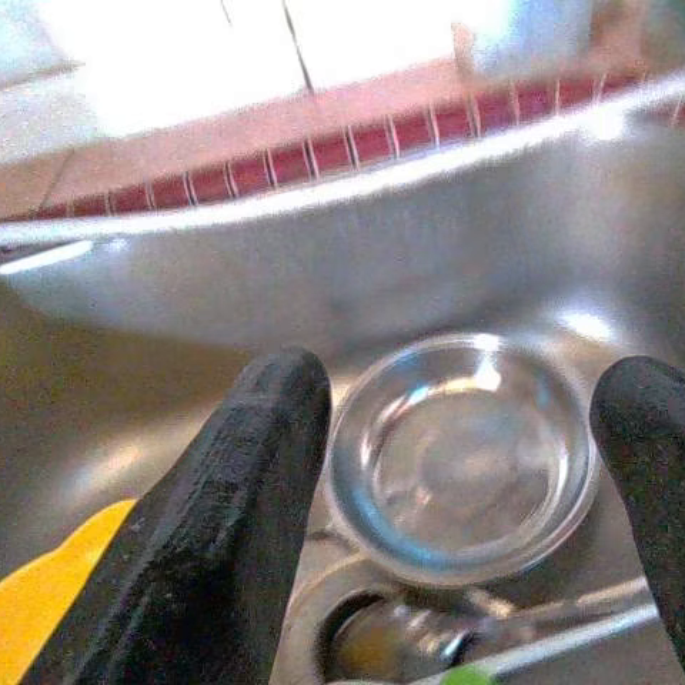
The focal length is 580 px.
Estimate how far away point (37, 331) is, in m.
0.278
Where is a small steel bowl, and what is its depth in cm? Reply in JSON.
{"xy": [463, 457], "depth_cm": 31.3}
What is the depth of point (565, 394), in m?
0.312
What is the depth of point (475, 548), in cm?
27.5
